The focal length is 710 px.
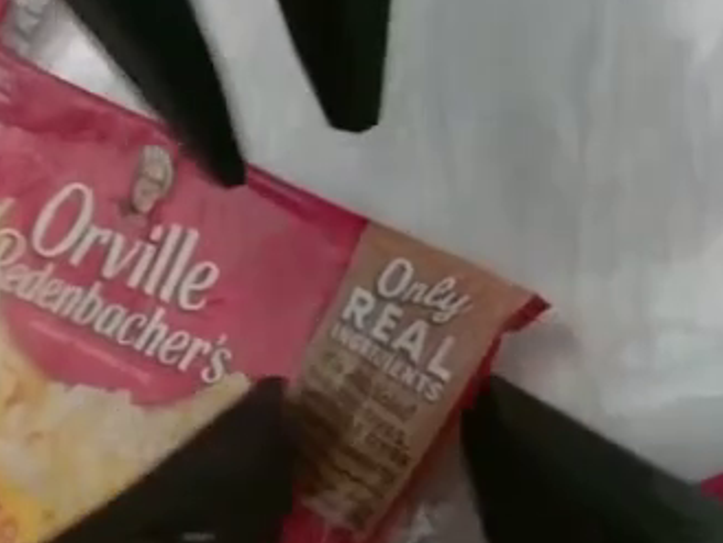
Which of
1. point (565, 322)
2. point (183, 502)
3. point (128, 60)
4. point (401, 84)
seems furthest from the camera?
point (401, 84)

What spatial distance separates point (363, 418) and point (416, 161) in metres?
0.05

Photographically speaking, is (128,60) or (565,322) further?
(565,322)

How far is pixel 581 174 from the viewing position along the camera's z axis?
0.360 feet

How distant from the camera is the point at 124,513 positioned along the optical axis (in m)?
0.06

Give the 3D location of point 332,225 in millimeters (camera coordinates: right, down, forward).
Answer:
(-5, -7, 111)

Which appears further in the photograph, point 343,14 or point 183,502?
point 343,14

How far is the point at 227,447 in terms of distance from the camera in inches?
3.04

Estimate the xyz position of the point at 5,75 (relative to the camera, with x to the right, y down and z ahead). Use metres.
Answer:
(-0.078, -0.043, 0.149)

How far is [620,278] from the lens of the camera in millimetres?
104

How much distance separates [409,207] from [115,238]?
0.05 metres

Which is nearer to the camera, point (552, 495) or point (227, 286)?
point (552, 495)

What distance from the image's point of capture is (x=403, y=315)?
0.10m

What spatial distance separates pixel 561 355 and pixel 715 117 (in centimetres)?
4.0

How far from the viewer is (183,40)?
0.08 meters

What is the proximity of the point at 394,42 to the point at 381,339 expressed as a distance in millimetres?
58

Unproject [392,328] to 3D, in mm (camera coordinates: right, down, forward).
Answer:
(4, 8, 101)

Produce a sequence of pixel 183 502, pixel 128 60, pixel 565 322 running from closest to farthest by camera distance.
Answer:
pixel 183 502
pixel 128 60
pixel 565 322

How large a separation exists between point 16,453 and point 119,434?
24 millimetres

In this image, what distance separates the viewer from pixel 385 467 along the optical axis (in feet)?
0.32

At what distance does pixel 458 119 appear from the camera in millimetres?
121

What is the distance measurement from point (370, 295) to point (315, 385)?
15 mm

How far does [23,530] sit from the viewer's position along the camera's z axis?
11.9 centimetres
